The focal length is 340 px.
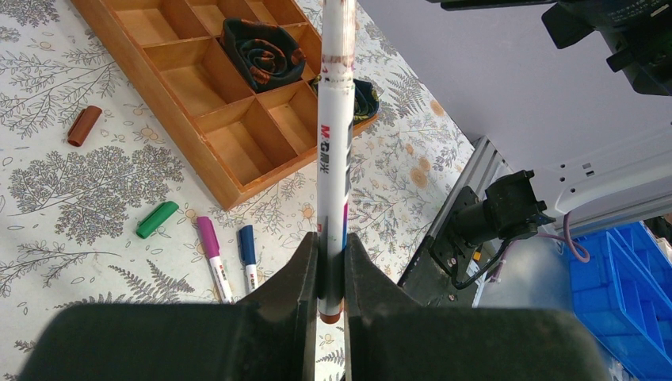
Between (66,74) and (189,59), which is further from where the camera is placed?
(189,59)

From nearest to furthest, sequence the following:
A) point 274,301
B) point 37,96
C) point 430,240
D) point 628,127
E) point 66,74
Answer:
point 274,301, point 37,96, point 66,74, point 430,240, point 628,127

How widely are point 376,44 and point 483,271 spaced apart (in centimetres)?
47.2

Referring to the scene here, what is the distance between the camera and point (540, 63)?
66.0cm

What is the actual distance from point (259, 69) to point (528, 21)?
535mm

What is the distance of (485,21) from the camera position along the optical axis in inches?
26.17

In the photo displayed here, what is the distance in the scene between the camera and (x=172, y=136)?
35.4cm

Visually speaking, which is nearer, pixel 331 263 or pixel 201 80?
pixel 331 263

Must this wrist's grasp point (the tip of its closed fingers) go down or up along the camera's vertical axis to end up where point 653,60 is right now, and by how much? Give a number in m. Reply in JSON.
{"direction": "up", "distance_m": 0.095}

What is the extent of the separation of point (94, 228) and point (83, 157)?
0.221 feet

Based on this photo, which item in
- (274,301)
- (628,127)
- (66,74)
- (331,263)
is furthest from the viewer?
(628,127)

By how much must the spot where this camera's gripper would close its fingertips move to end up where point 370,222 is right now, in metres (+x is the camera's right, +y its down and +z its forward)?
(0.048, 0.021, 0.324)

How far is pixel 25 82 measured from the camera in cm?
30.1

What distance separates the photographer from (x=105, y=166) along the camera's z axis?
0.31 m

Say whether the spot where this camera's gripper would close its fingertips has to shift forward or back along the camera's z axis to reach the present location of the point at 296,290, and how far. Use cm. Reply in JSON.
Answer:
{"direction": "back", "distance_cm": 6.6}

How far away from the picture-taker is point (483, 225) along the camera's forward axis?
526 millimetres

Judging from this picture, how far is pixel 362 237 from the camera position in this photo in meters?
0.45

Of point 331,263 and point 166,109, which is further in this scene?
point 166,109

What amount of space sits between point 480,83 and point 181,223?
669mm

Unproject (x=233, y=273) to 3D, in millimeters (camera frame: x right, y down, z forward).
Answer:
(-104, 80, 338)

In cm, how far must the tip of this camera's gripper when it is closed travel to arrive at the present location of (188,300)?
21.8

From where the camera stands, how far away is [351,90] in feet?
0.30

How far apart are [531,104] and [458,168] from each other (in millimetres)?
221

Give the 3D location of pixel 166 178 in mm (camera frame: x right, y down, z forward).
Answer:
(-170, -15, 338)

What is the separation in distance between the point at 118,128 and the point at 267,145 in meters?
0.15

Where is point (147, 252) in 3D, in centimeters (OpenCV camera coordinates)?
(-16.9, 5.3, 30.1)

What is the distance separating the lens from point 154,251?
0.30 metres
